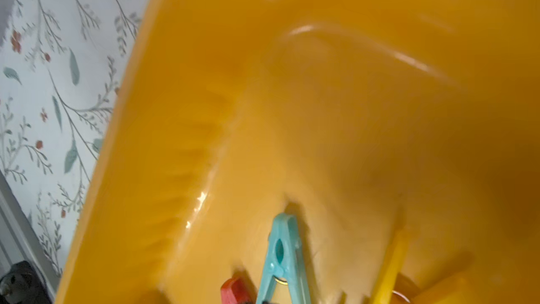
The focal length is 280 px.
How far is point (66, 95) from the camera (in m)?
0.229
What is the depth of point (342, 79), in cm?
13.1
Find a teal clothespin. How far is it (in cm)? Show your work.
Location: (283, 269)
Edge pixels: (260, 281), (306, 274)
Span in pixels = sqrt((306 - 260)^2 + (281 - 274)^2) = 47 px
Real span ≈ 2.3 cm
Distance = focal length * real span / span in pixels = 280 * 2.3 / 47 = 13.7 cm
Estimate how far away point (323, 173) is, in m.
0.139
